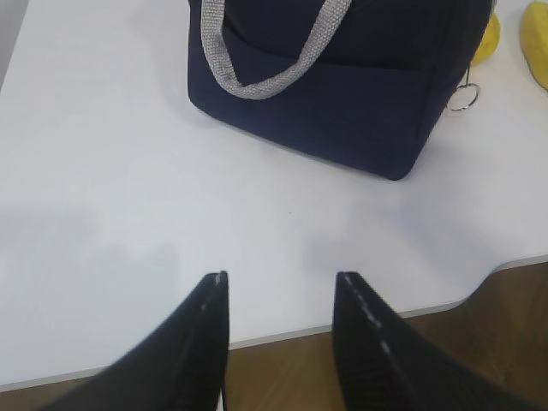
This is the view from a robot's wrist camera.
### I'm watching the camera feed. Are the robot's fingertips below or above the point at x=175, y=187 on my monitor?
below

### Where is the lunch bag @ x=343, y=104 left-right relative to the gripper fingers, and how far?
right by 4.7 cm

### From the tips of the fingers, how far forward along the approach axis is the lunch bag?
roughly 21.1 cm

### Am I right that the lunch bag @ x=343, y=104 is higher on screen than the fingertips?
yes

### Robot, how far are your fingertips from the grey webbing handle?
roughly 19.3 cm

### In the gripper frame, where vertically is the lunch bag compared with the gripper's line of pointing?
up by 2.5 cm

